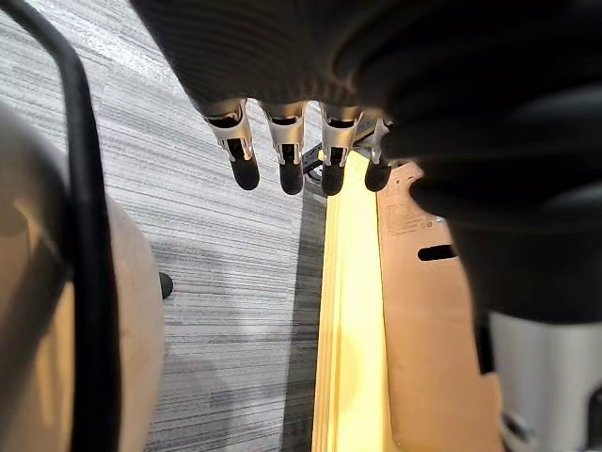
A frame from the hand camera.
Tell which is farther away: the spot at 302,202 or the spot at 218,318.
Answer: the spot at 302,202
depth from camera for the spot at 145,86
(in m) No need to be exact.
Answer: roughly 0.58 metres
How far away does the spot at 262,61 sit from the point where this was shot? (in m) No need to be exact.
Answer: roughly 0.07 metres
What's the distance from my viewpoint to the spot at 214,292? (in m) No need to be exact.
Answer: roughly 0.61 metres
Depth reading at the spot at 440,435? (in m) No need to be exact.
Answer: roughly 0.52 metres
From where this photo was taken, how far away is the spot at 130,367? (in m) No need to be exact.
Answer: roughly 0.09 metres
